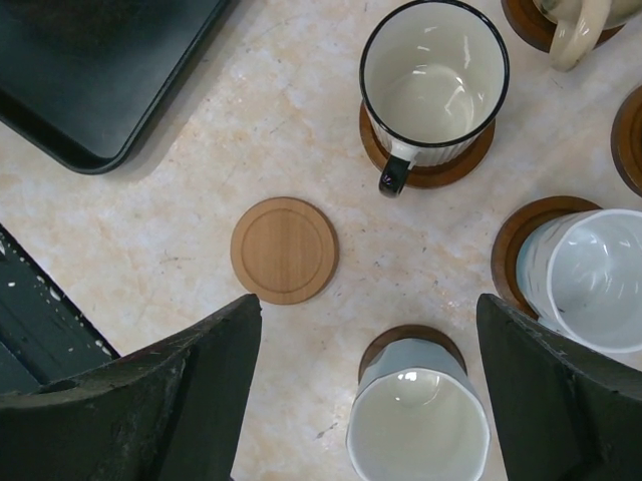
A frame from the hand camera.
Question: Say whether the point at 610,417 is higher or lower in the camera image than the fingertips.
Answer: lower

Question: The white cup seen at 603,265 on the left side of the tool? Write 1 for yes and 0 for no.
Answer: 0

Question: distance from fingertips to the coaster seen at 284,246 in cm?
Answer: 22.7 cm

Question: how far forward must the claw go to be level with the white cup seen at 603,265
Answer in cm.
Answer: 13.3 cm

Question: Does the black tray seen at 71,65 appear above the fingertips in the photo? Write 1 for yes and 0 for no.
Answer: 1

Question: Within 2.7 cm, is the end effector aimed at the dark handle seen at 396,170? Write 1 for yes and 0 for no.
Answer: 0

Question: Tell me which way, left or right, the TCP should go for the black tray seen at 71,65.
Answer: left

